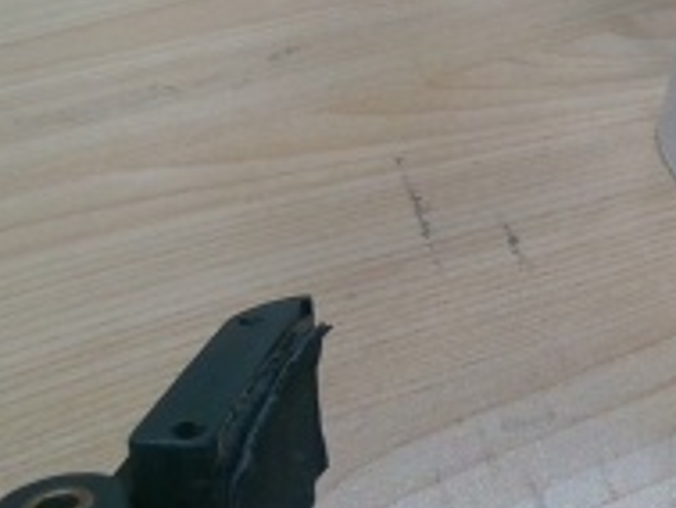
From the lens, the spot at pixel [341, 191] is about 8.6 inches away.
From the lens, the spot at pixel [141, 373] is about 7.6 inches away.
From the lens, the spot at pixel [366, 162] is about 8.8 inches away.
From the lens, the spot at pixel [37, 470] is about 7.2 inches away.
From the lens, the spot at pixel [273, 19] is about 10.3 inches away.
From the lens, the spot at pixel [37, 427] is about 7.5 inches away.
